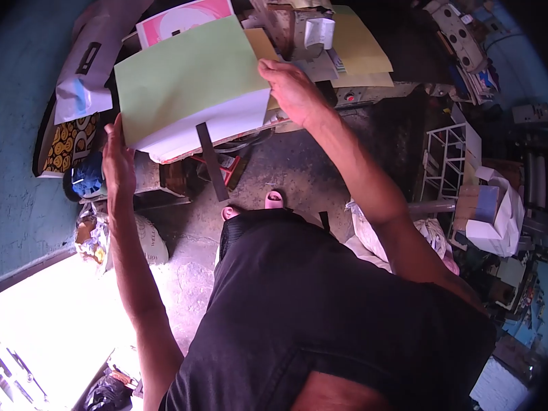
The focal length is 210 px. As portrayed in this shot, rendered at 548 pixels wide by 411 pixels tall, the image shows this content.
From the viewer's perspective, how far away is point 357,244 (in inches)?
57.71

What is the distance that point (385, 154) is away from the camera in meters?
1.70

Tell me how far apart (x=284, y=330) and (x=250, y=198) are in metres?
1.33

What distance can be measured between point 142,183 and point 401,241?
863 mm

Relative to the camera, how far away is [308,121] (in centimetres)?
28.7

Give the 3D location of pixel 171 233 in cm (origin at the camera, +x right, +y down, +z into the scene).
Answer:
(-78.3, 20.9, 145.7)

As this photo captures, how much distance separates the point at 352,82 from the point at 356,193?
0.49 metres

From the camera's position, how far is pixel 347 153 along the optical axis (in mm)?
295

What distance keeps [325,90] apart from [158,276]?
5.645 feet

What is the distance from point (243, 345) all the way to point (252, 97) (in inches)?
14.49

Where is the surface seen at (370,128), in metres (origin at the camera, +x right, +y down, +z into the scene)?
(0.885, -0.704, 1.674)

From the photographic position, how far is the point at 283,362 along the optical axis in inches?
5.68

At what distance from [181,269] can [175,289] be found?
0.672 ft

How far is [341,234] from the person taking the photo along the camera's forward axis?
1.63 metres

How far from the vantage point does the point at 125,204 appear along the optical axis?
28.4 centimetres

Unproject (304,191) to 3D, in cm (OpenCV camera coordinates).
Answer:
(22.9, -10.0, 154.1)

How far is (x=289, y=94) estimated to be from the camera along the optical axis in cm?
26.1

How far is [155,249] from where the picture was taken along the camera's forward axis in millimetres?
1248
